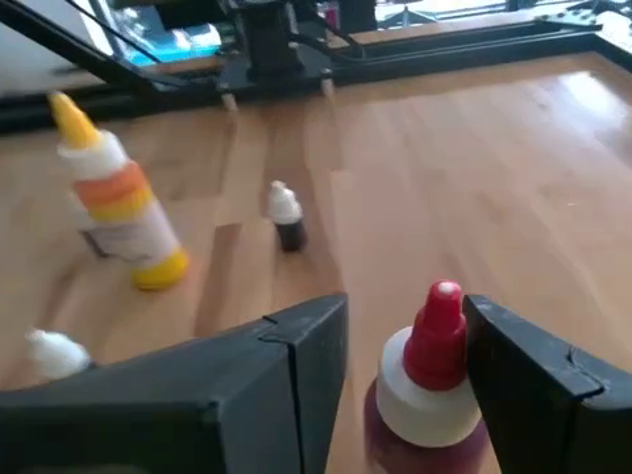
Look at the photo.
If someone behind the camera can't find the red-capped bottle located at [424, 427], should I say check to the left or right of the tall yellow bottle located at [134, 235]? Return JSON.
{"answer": "right"}
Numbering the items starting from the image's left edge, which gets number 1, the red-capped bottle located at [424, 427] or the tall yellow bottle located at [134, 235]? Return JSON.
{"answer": "the tall yellow bottle"}
